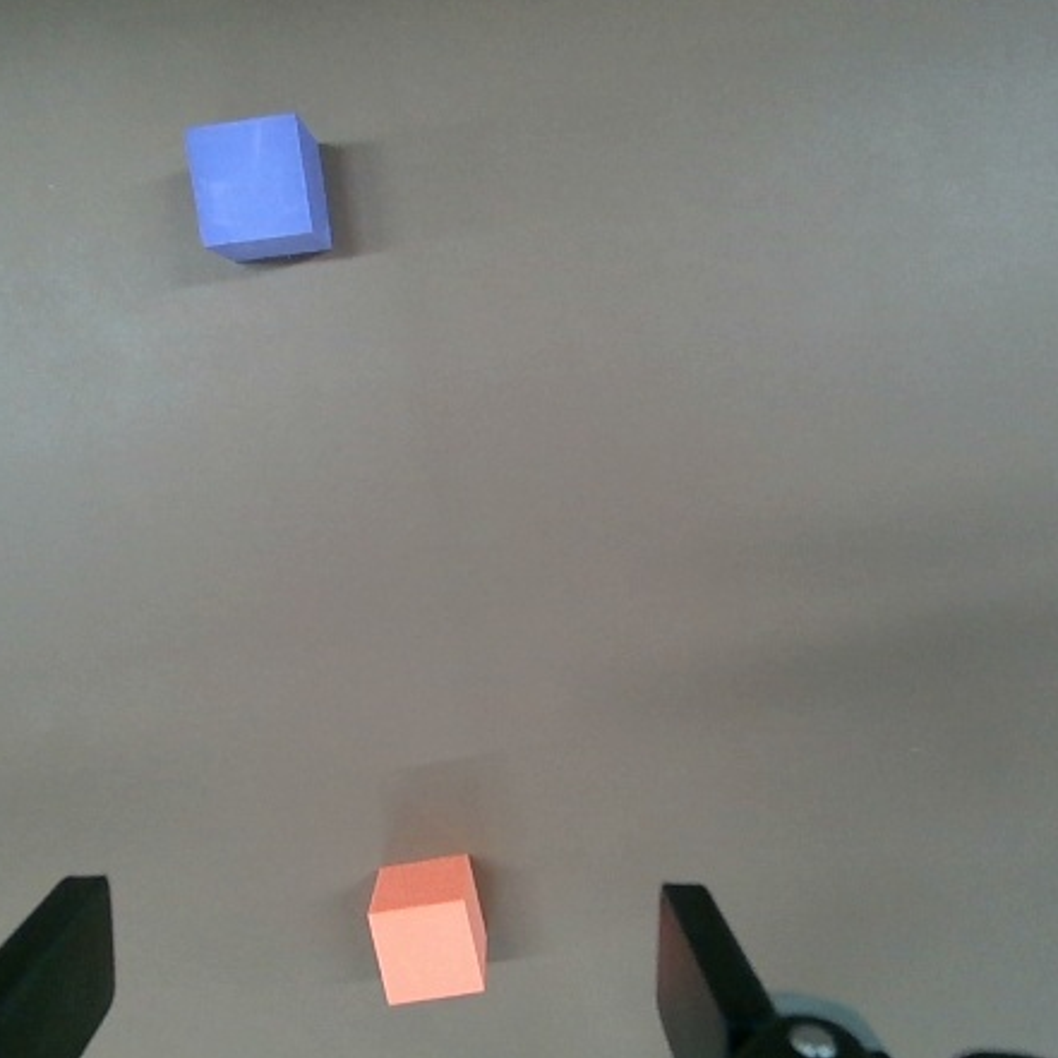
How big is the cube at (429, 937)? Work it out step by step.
Actual size: about 8.2 cm
Edge pixels: (416, 861), (439, 996)
Apparent size = sqrt((439 - 416)^2 + (996 - 861)^2) = 137 px
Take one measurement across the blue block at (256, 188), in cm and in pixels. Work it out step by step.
Actual size: about 6.7 cm
Edge pixels: (196, 197), (322, 180)
Apparent size = sqrt((322 - 196)^2 + (197 - 180)^2) = 127 px
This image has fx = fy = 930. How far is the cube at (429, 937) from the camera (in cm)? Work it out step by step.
Depth = focal length * actual size / apparent size = 930 * 8.2 / 137 = 55.7 cm
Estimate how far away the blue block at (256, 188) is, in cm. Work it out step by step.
Depth = focal length * actual size / apparent size = 930 * 6.7 / 127 = 49.1 cm
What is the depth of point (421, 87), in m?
0.52
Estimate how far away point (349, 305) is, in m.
0.55
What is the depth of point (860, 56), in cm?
51.1
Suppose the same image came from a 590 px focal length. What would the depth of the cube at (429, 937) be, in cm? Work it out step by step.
Depth = focal length * actual size / apparent size = 590 * 8.2 / 137 = 35.3 cm
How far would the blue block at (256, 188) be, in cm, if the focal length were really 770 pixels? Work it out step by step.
Depth = focal length * actual size / apparent size = 770 * 6.7 / 127 = 40.6 cm
